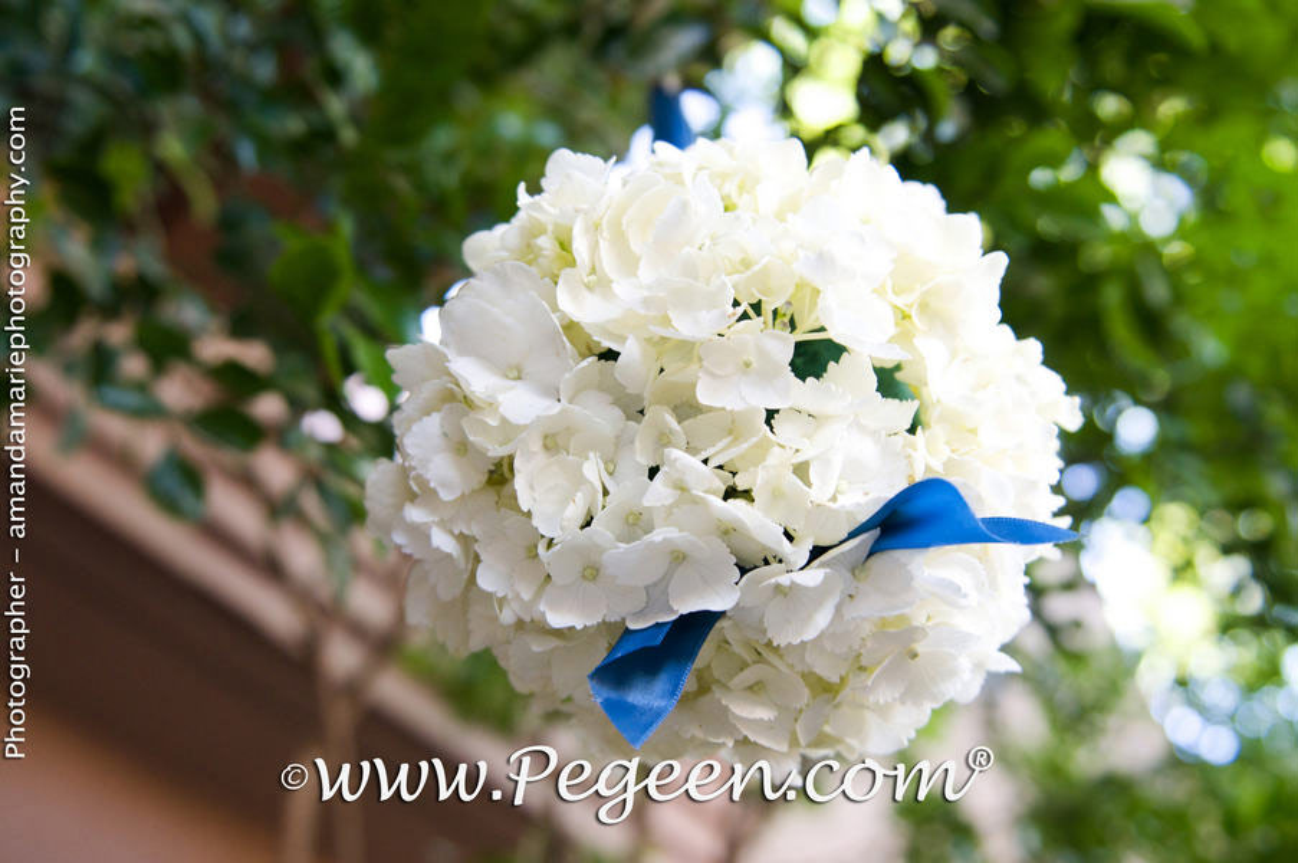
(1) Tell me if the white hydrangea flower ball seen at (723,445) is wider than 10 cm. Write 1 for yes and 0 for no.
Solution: 1
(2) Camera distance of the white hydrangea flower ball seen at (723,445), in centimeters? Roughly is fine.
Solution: Close to 39 cm.
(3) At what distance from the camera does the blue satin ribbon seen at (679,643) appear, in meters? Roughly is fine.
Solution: The blue satin ribbon seen at (679,643) sits about 0.40 m away.
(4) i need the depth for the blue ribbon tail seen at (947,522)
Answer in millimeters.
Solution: Maybe 375 mm.
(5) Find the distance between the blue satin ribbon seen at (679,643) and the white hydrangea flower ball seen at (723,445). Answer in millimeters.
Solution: Around 57 mm, point to point.
